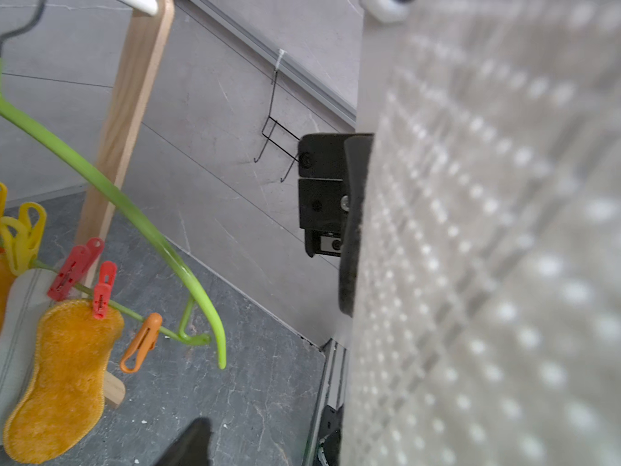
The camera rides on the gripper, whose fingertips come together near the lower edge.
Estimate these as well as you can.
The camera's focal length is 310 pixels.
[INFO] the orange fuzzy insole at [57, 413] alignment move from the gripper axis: left: 25.3 centimeters, down: 18.0 centimeters
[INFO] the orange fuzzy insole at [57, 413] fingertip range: 34.5 centimeters
